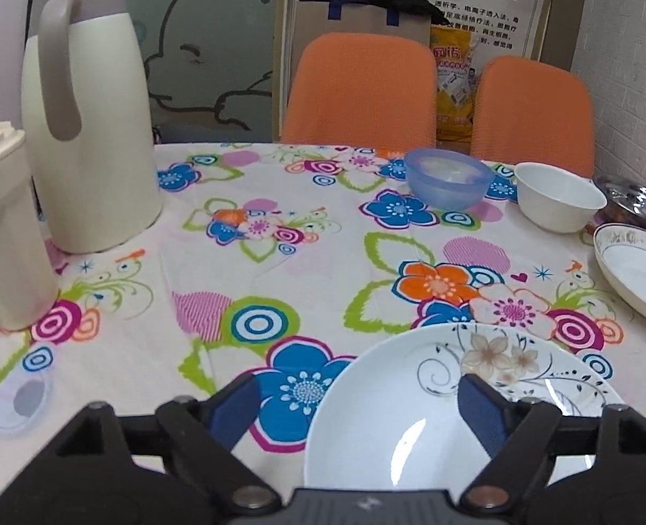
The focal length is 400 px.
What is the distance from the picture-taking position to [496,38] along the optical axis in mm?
1197

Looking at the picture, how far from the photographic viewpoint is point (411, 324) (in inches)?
10.84

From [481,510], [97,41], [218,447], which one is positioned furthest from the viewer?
[97,41]

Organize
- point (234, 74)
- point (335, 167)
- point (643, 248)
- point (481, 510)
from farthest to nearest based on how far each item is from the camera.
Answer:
point (234, 74) > point (335, 167) > point (643, 248) > point (481, 510)

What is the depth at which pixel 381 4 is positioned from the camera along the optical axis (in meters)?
1.026

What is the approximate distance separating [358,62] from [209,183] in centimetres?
62.5

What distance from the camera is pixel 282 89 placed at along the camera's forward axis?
133.7 cm

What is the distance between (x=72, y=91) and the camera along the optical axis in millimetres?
227

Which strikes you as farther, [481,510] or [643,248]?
[643,248]

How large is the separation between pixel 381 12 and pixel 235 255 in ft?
3.506

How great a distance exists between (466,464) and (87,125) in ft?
1.172

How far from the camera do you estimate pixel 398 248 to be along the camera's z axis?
355mm

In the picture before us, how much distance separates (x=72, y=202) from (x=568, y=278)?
0.462m

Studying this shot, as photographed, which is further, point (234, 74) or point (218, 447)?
point (234, 74)

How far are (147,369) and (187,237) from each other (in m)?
0.156

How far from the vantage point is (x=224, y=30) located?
1.304 m

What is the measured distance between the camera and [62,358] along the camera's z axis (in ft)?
0.775

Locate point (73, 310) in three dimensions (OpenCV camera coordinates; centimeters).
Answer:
(-20.3, 3.5, 27.5)

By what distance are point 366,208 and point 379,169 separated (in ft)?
0.362

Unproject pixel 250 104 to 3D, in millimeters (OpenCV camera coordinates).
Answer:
(-299, -624, 1478)

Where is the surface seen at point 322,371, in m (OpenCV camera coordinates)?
(-0.001, 0.067, 0.241)

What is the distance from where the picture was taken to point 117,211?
33.6 cm

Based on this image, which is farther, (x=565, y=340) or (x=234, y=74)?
(x=234, y=74)
